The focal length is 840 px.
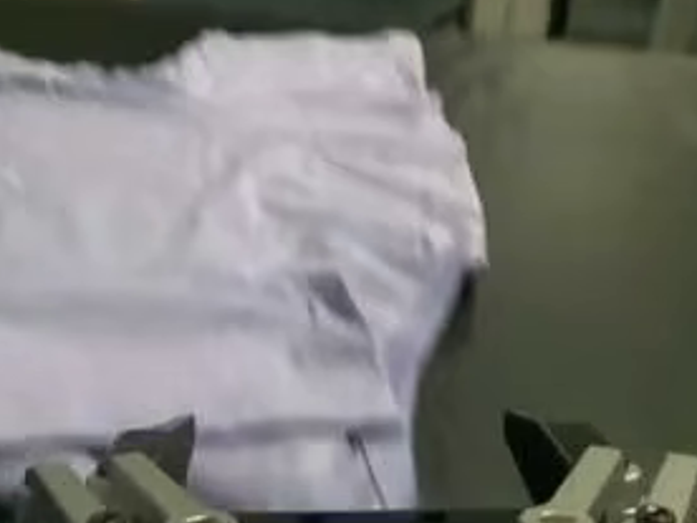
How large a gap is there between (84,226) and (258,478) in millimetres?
173

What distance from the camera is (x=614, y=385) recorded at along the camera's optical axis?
0.324m

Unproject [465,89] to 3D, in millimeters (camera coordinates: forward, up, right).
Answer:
(526, 109, 74)

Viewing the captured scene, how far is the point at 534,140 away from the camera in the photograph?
18.82 inches

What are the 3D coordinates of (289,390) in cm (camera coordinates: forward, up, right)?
(31.1, -4.8, -2.2)

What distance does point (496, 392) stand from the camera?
31.7 cm

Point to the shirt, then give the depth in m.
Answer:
(31, 236), 0.382 m

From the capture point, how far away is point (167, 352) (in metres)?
0.324

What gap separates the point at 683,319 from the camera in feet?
1.168

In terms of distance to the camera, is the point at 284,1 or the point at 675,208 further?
the point at 284,1

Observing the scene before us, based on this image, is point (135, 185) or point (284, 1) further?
point (284, 1)

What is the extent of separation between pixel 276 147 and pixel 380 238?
101 mm

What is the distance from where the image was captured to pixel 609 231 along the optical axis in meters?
0.406

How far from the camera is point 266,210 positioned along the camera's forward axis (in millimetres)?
407

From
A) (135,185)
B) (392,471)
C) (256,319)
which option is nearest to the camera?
(392,471)

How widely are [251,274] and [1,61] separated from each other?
279 millimetres

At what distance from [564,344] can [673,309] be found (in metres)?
0.057

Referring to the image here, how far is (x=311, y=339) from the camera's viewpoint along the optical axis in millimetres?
334
